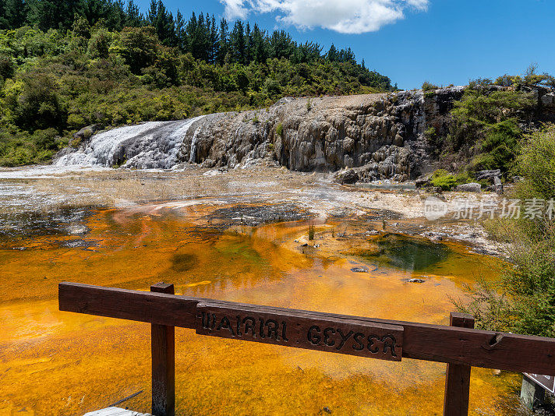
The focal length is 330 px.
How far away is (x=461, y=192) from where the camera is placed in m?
15.0

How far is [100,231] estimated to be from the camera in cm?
943

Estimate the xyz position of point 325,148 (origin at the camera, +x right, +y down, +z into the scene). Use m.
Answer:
(3.36, -4.16, 22.80)

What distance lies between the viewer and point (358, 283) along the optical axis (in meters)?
6.09

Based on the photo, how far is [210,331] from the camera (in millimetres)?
2231

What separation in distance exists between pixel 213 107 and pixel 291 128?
742 inches

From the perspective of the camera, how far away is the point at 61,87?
124ft

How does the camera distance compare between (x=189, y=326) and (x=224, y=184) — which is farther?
(x=224, y=184)

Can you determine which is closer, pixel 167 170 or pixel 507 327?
pixel 507 327

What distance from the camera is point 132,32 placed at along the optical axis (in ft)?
162

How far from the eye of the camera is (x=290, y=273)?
21.7 feet

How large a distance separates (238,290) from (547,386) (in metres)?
4.33

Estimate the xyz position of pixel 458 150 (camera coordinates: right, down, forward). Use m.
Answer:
(11.13, -3.52, 19.87)

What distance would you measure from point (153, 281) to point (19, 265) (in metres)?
3.07

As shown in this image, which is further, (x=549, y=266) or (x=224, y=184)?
(x=224, y=184)

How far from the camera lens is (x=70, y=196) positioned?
14.8 m

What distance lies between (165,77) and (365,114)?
3600 centimetres

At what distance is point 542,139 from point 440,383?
5.45 meters

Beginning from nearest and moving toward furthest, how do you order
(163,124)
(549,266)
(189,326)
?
(189,326)
(549,266)
(163,124)

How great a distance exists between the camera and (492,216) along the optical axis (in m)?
10.3

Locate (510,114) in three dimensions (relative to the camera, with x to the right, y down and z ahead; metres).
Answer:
(12.56, -5.01, 17.34)

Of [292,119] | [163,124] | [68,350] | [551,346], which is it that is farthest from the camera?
[163,124]

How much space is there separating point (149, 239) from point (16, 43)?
5950 centimetres
